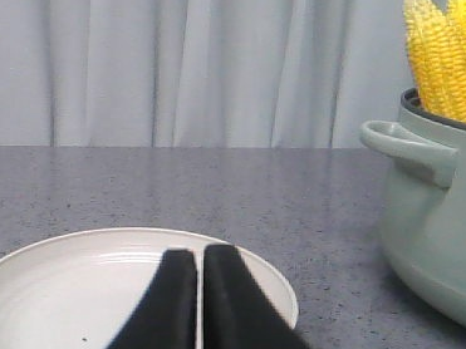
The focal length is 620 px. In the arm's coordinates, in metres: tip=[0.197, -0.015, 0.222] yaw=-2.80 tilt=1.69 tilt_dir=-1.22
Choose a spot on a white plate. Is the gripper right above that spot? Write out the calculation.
White plate: pixel (60, 298)
Spot straight below the gripper: below the image
Error right in the image ≈ -0.081 m
Error up in the image ≈ 0.254 m
Image right, in the arm's axes = (cos(yaw), sin(yaw)) = (cos(-2.80), sin(-2.80)) = (-0.942, -0.335)
Image up, in the arm's axes = (-sin(yaw), cos(yaw)) = (0.335, -0.942)
Move = error right · image right + error up · image up = -0.081 · (-0.942, -0.335) + 0.254 · (0.335, -0.942) = (0.161, -0.212) m
New position = tip + move = (0.197, -0.015) + (0.161, -0.212) = (0.358, -0.227) m
Distance to move = √(0.161² + (-0.212)²) = 0.266 m
Lined up (within 0.02 m)? 0.266 ≥ 0.02, so no
